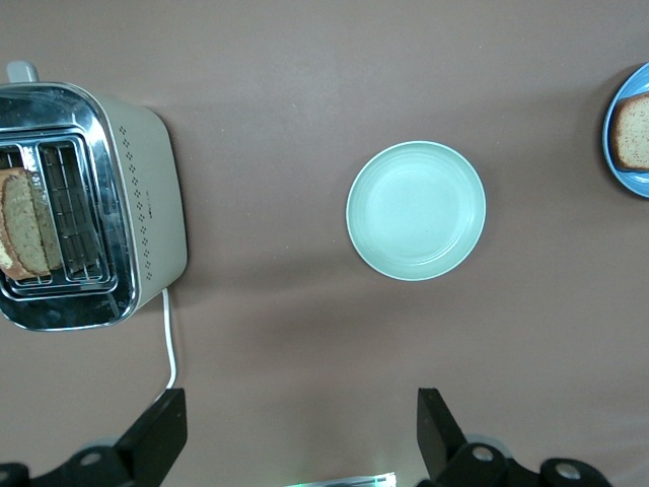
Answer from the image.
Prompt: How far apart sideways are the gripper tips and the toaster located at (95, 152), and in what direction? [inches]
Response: Left by 8.5 inches

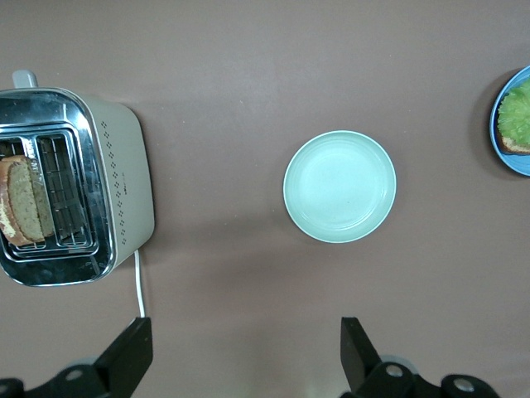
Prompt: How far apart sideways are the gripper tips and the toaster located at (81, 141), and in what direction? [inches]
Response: Left by 8.5 inches

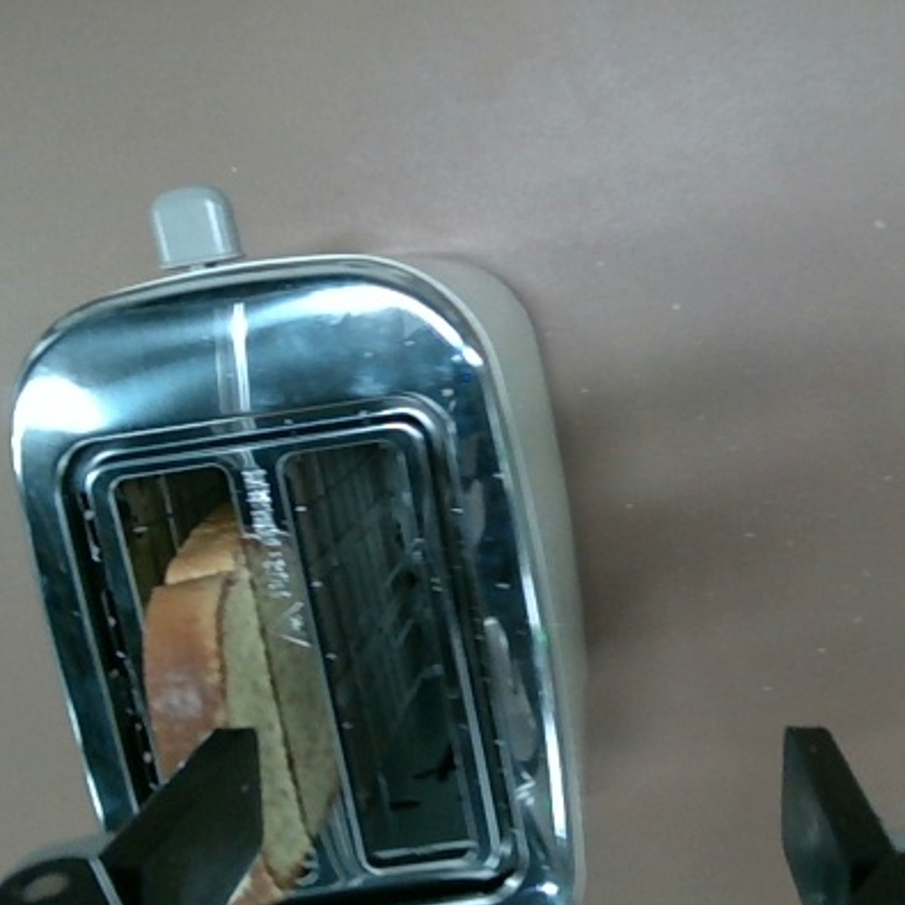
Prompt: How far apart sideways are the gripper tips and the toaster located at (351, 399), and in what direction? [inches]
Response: Left by 2.2 inches

